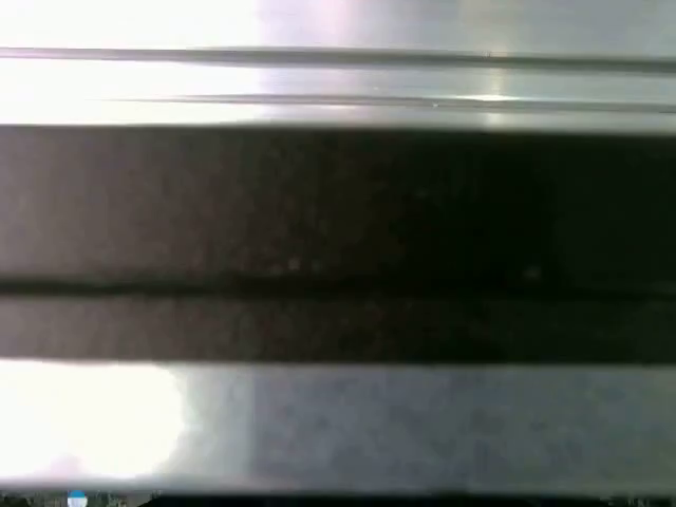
Prompt: Camera-to-spot at pixel (177, 43) range in mm? Leave out the unit.
Response: 194

Prompt: Measure the spot at pixel (375, 38) to the spot at pixel (41, 90), straight line. (Unit: mm) Leave out the unit.
Response: 159

Prompt: Give the depth of the spot at pixel (375, 38) relative to the camera. (Unit: mm) Leave out the unit.
Response: 195

Prompt: what is distance of the spot at pixel (121, 53) to the camera
(Unit: mm) Leave out the unit.
Response: 194

Prompt: Estimate how far the spot at pixel (363, 109) lies from the spot at pixel (290, 31) in the physical scene. (Unit: mm) Leave out the unit.
Response: 50

Prompt: Between the spot at pixel (427, 61) and the spot at pixel (177, 43), how far is it in mm? Leave out the unit.
Response: 117

Prompt: Camera distance of the spot at pixel (427, 61) in mm? Leave out the unit.
Response: 197

Prompt: Looking at this photo, what's the depth of the spot at pixel (363, 109) in mm? Leave out the unit.
Response: 198

